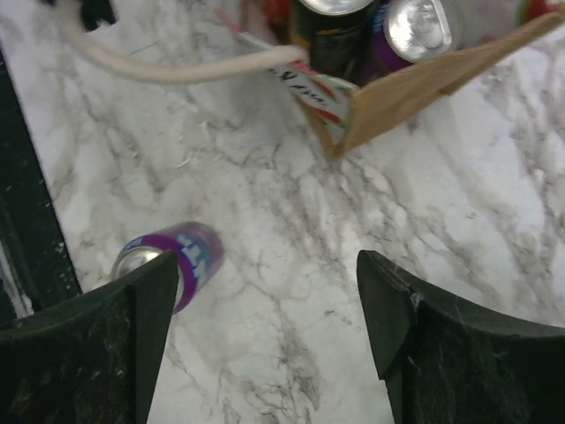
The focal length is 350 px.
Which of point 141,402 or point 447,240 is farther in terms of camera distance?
point 447,240

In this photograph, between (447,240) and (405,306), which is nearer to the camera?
(405,306)

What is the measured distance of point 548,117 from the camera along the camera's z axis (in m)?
0.345

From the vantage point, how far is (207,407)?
377 mm

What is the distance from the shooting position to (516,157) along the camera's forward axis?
349 millimetres

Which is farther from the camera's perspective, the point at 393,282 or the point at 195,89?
the point at 195,89

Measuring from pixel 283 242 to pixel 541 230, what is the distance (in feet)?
0.875

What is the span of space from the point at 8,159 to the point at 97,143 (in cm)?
9.7

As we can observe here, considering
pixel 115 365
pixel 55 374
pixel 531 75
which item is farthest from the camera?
pixel 531 75

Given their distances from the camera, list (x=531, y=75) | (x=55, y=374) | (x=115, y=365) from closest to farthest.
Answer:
(x=55, y=374), (x=115, y=365), (x=531, y=75)

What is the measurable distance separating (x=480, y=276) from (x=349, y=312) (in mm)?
142

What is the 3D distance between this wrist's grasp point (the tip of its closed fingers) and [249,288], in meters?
0.226

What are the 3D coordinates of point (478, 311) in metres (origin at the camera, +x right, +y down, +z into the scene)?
(0.046, 0.023, 0.081)

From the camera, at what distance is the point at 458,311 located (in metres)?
0.081

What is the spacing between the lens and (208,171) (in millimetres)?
355

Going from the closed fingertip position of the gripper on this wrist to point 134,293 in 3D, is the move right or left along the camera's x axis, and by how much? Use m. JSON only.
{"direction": "left", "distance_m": 0.036}

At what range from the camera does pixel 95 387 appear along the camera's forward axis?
0.259 ft

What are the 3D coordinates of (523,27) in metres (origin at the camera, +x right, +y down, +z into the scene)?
(0.137, -0.106, 0.197)

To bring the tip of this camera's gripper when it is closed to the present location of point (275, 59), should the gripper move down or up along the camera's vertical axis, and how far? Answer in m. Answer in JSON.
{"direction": "up", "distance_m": 0.104}

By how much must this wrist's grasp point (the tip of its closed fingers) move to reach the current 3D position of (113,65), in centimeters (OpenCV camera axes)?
(-7.8, -9.2, 2.2)

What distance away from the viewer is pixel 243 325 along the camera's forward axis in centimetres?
36.8

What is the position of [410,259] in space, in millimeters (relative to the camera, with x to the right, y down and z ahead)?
(130, 47, 359)

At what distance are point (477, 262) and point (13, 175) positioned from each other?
1.614 ft

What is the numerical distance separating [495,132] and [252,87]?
250mm

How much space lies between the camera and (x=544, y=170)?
35.0cm

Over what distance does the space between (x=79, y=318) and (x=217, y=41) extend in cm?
33.0

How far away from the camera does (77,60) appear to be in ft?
1.141
